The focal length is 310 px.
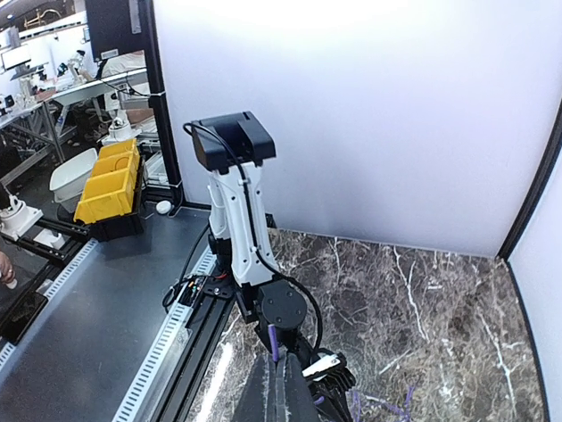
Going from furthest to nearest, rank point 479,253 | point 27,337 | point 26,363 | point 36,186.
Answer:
point 36,186 > point 479,253 > point 27,337 > point 26,363

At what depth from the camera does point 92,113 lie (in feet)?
10.101

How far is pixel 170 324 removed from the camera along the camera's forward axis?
587 mm

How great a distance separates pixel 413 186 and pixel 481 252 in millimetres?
337

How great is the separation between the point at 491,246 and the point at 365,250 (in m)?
0.414

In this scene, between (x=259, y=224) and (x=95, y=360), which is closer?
(x=259, y=224)

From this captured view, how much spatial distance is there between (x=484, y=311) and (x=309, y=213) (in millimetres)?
533

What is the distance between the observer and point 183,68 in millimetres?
672

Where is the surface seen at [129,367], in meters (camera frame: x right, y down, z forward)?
(-0.296, 0.307, 0.497)

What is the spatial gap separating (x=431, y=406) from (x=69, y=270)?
913 millimetres

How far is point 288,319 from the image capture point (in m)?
0.357

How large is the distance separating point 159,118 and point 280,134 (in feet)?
1.090

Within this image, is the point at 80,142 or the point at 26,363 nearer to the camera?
the point at 26,363

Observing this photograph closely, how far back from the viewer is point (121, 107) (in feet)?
2.853

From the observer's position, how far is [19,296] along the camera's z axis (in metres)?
0.599

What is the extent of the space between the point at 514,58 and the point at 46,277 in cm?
128.4

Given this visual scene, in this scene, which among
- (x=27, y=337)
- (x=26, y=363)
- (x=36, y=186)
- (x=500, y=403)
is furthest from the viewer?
(x=36, y=186)

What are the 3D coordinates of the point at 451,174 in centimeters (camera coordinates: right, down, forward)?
(42.6, -9.1, 67.8)

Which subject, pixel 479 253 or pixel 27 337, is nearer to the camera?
pixel 27 337

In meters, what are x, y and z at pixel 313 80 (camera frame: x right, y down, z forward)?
(0.073, -0.286, 0.631)

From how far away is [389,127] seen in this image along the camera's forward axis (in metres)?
0.653

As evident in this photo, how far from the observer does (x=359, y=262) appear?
0.737 m

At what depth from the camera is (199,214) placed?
886mm
